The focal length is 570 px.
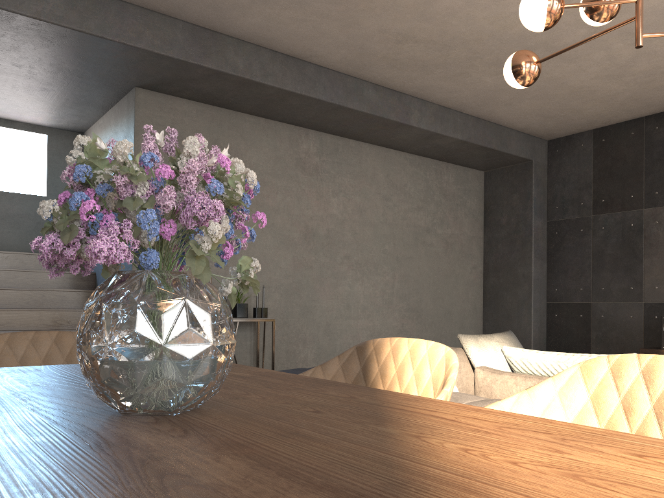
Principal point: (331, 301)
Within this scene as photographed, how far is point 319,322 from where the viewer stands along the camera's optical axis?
5.95m

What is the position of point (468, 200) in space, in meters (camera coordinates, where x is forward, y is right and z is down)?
(7.40, 1.76, -1.31)

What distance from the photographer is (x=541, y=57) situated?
15.9ft

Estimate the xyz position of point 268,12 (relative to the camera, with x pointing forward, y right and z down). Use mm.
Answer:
(4154, -463, -2096)

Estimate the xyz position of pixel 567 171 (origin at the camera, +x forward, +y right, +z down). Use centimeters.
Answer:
(696, 287, -158)

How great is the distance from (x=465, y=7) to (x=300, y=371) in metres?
2.87

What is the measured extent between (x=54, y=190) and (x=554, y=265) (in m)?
5.80

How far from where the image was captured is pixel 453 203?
7.22 metres

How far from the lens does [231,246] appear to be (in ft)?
2.73

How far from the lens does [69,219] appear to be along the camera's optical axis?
70 centimetres

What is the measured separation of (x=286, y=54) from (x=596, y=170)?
3.96m

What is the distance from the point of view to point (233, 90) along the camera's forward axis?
15.9 feet

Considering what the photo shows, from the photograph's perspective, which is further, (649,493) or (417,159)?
(417,159)

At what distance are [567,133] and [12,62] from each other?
19.2 feet

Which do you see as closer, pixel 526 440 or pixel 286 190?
pixel 526 440

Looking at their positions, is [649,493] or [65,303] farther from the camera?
[65,303]

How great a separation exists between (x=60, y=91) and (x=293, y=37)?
2094 mm

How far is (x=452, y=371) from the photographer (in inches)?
54.1

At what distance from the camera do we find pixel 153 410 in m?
0.74

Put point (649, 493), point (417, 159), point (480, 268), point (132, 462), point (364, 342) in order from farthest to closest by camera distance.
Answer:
point (480, 268), point (417, 159), point (364, 342), point (132, 462), point (649, 493)

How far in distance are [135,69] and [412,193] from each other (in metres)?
3.44

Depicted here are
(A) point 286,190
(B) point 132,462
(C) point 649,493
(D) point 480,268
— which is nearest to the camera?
(C) point 649,493

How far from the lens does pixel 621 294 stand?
21.1ft
